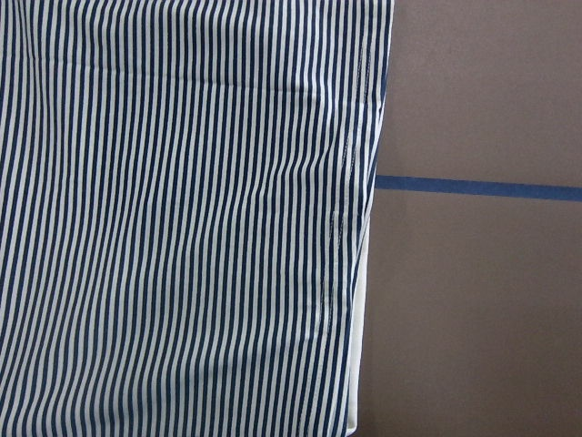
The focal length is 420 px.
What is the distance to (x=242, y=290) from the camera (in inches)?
11.84

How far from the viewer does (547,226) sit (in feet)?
0.978

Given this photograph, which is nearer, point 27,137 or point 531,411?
point 531,411

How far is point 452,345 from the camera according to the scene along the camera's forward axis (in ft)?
0.970

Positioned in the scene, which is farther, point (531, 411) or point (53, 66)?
point (53, 66)

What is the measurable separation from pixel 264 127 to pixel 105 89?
0.123 meters

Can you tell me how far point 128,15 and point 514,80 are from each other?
286 millimetres

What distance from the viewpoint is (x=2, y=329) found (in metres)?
0.304

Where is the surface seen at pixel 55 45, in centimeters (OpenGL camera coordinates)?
(-17.6, 12.7, -31.2)

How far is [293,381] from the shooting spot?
0.295 metres

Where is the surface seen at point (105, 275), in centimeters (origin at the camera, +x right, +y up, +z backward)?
(-13.5, -4.2, -30.6)

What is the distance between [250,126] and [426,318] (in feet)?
0.615

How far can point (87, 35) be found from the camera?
31.2 cm

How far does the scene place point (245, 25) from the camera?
307mm

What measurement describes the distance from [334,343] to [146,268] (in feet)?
0.475

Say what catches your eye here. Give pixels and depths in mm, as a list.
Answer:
- cream-white strip (356, 346): 297 mm

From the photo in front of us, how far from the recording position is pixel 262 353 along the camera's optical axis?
0.294 m
